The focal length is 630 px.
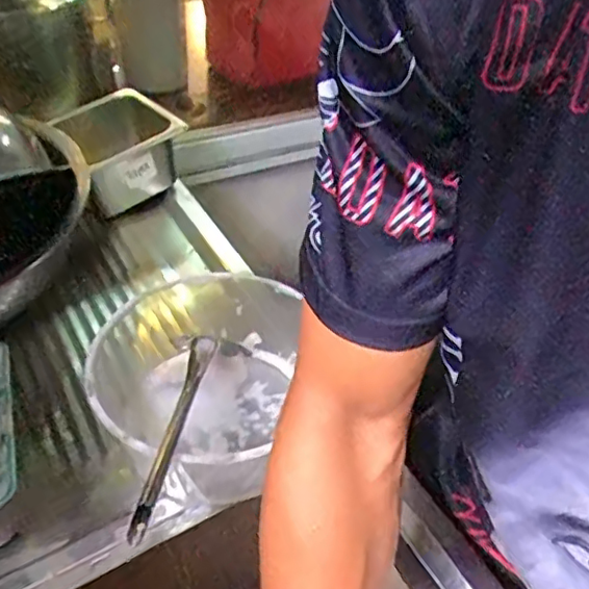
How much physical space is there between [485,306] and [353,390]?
0.088m

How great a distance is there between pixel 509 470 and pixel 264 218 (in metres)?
0.920

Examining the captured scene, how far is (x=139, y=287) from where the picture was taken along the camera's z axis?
869 mm

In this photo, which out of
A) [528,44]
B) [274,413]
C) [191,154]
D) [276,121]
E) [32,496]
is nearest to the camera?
[528,44]

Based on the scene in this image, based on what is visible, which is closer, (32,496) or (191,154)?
(32,496)

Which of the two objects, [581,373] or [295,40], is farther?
[295,40]

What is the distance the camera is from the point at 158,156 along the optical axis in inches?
33.03

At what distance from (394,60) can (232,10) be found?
1128 mm

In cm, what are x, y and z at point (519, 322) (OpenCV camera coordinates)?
(10.8, 1.3, 30.2)

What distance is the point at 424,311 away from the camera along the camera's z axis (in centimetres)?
30.9

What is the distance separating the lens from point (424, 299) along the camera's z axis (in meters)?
0.304

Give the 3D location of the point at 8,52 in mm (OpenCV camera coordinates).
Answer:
(-470, -398, 1036)

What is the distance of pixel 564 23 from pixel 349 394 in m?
0.208

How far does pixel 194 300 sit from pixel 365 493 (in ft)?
1.935

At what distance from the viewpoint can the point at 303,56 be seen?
1.407 metres

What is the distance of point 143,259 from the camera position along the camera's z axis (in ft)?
3.006

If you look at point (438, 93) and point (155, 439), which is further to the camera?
point (155, 439)

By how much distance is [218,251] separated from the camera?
3.417 ft

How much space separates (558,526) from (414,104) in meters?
0.271

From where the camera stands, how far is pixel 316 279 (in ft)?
1.073

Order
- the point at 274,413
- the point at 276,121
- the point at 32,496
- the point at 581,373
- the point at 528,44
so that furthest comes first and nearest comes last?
the point at 276,121
the point at 274,413
the point at 32,496
the point at 581,373
the point at 528,44

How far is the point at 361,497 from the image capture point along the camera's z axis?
1.192 feet

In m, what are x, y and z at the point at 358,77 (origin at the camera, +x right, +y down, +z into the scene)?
(0.026, -0.089, 0.259)
